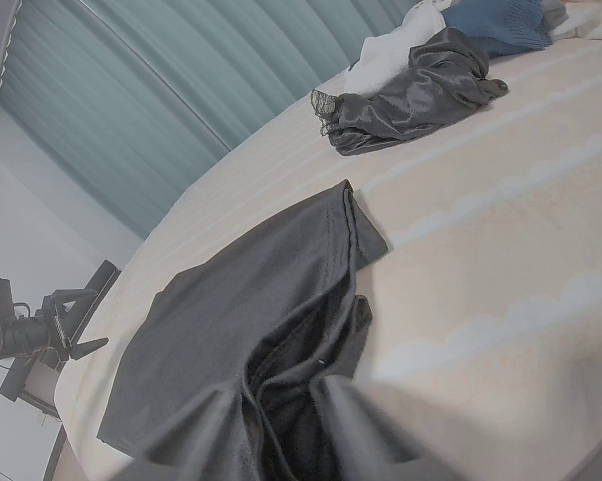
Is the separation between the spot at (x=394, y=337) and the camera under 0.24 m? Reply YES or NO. YES.
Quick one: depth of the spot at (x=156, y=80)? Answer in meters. 1.27 m.
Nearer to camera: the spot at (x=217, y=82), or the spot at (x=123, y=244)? The spot at (x=217, y=82).
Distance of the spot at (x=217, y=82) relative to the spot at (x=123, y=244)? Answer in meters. 1.91 m.
